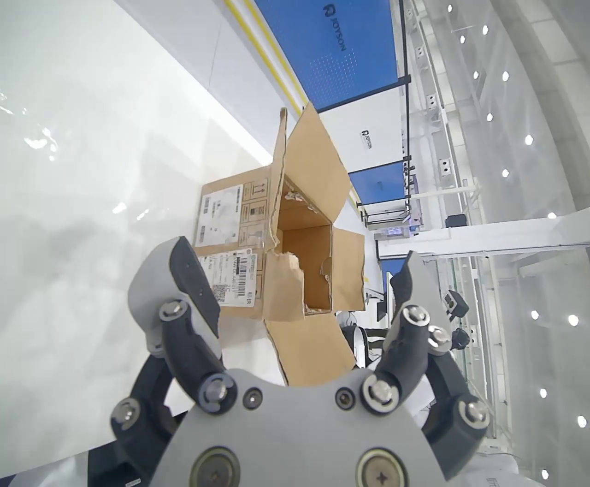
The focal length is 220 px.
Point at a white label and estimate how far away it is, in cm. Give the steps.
Location: (230, 273)
Endpoints: (227, 252), (236, 306)
Apparent size = sqrt((236 - 227)^2 + (306 - 252)^2) = 55 px
Real size: about 8.4 cm
Depth = focal length * real size / apparent size = 220 * 8.4 / 55 = 33.6 cm
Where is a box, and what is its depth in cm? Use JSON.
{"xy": [252, 239], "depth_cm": 32.3}
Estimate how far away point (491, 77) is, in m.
6.264
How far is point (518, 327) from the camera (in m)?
6.130
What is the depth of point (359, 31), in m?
1.698
